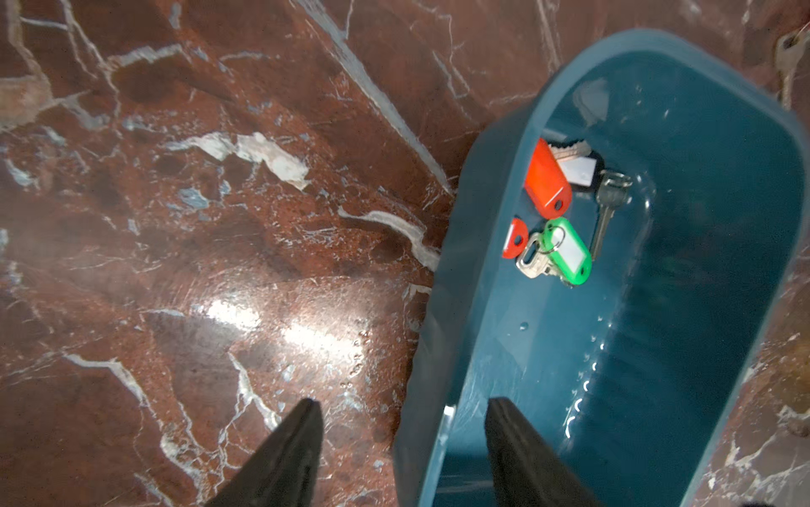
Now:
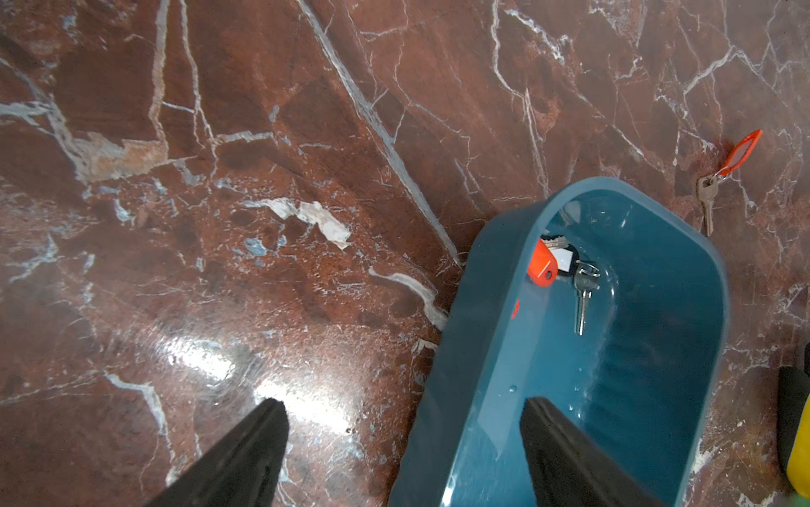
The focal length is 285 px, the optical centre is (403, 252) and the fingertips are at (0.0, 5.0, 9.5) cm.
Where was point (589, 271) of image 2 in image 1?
[618, 181]
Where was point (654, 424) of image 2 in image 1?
[693, 352]
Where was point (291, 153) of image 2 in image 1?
[211, 70]
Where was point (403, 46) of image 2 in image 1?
out of view
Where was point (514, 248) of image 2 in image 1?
[505, 158]
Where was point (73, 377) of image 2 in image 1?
[31, 361]
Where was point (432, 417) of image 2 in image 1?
[423, 369]
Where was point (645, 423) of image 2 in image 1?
[680, 351]
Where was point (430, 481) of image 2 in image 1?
[420, 437]
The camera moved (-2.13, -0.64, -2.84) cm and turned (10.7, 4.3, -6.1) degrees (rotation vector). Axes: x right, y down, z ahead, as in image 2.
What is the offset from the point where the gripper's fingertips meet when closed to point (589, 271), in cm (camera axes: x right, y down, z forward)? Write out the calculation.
Match in image 1: (618, 181)
Lens distortion: small, but non-square pixels can throw off triangulation
Depth by eye ~ 21.7 cm
Right of the camera ~ 14.3 cm
Down from the camera ~ 1.3 cm
Offset = (right, down, depth) - fingertips = (14.3, 1.3, 21.7) - (0.0, 5.0, 9.5) = (14.3, -3.7, 12.2) cm
Between the fingers? no
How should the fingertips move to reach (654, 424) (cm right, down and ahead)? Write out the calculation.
Match in image 1: (693, 352)
Lens distortion: small, but non-square pixels can throw off triangulation
Depth by eye ~ 18.5 cm
Right of the camera ~ 16.4 cm
Down from the camera ~ 10.5 cm
Offset = (right, down, depth) - fingertips = (16.4, 10.5, 18.5) - (0.0, 5.0, 9.5) = (16.4, 5.5, 9.0) cm
Between the fingers? no
